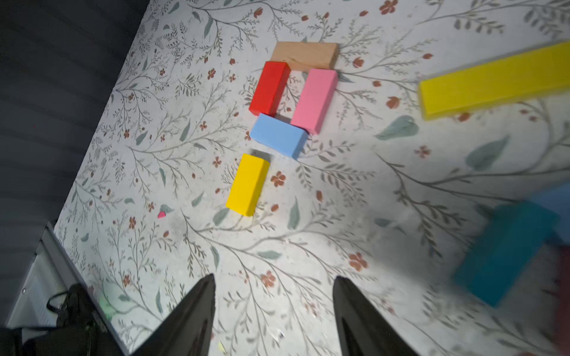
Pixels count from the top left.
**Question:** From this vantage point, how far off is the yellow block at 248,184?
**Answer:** 21.8 centimetres.

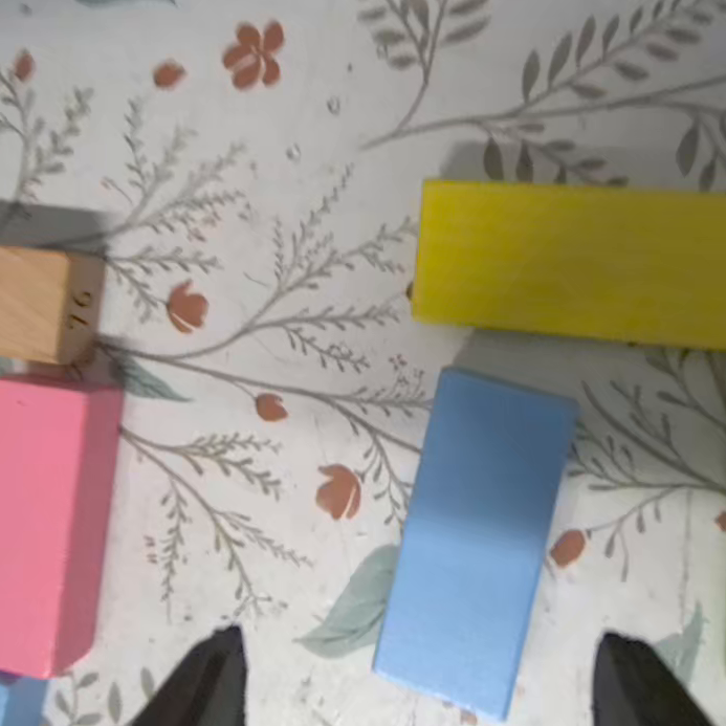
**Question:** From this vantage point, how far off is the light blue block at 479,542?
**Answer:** 14.2 centimetres.

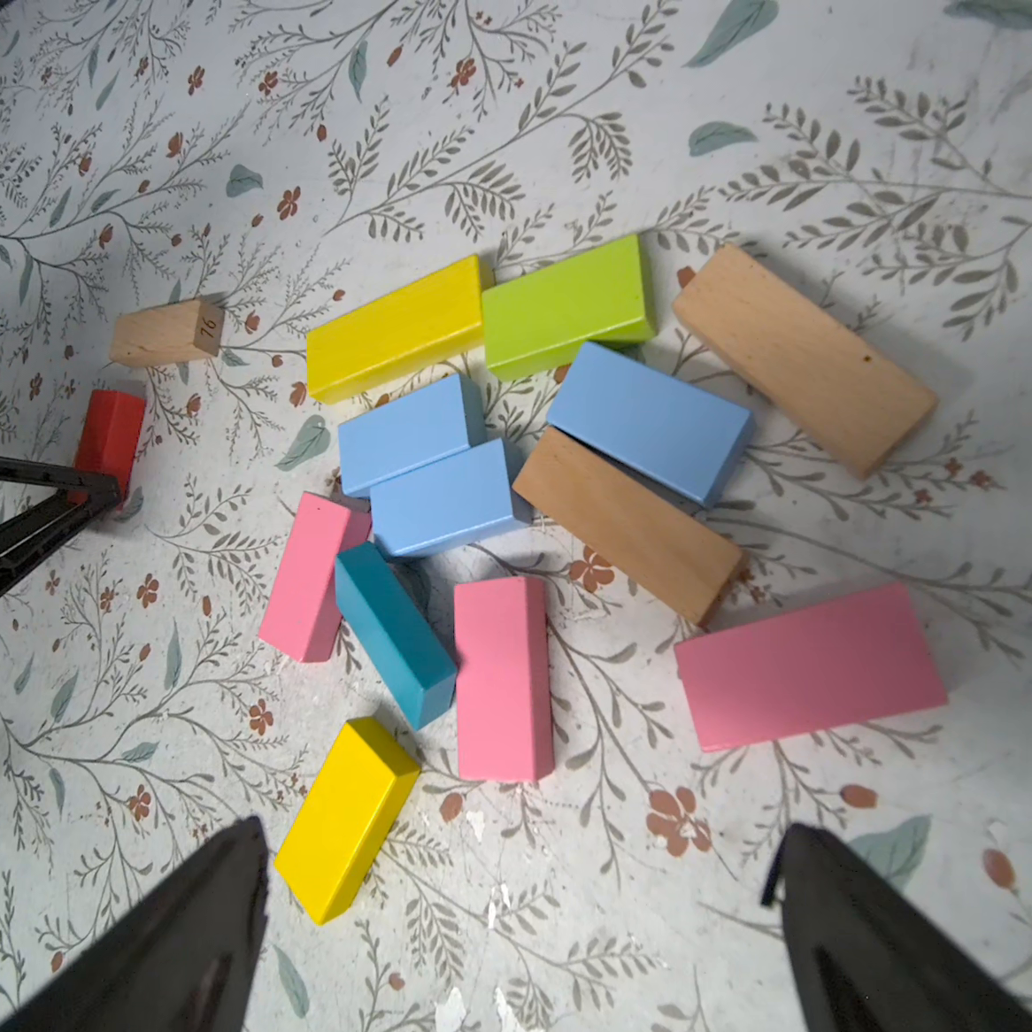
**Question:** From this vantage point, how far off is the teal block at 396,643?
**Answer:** 19.9 centimetres.

